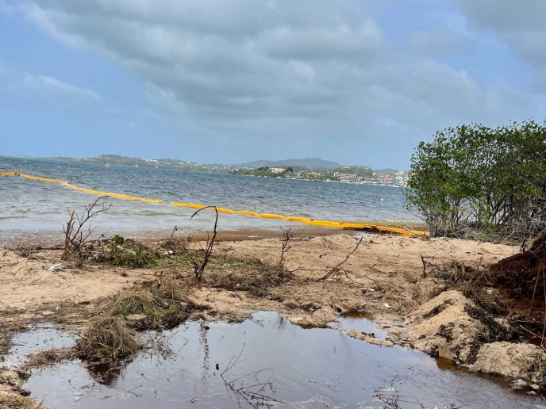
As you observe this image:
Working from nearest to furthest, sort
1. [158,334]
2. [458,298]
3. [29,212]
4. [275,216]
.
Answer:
[158,334], [458,298], [29,212], [275,216]

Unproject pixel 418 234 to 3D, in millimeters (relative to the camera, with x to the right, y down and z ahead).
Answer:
(5663, 1162, 17675)

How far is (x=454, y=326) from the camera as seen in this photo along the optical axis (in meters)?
5.55

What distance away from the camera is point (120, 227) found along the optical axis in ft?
49.6

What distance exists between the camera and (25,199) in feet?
74.4

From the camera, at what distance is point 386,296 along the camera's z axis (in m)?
7.45

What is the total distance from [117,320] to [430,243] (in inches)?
413

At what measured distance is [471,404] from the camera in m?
4.04

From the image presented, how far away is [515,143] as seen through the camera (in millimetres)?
14063

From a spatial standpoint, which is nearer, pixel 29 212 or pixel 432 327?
pixel 432 327

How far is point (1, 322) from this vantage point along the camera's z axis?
4.93 m

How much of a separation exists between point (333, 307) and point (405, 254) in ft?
18.7

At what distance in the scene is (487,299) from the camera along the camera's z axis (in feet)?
23.0

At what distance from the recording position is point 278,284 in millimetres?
7744

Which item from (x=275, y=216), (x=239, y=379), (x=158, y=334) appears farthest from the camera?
(x=275, y=216)

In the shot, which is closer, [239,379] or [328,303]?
[239,379]

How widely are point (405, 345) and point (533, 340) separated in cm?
170

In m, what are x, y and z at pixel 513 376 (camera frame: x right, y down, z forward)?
(2.46, 1.77, 4.69)

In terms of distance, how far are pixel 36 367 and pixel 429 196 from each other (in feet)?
44.1

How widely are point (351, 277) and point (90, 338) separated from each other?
5.31 metres

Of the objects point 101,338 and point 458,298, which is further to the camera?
point 458,298

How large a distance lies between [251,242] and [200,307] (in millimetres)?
6058

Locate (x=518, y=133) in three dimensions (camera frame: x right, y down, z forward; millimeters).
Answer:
(7511, -2174, 14011)
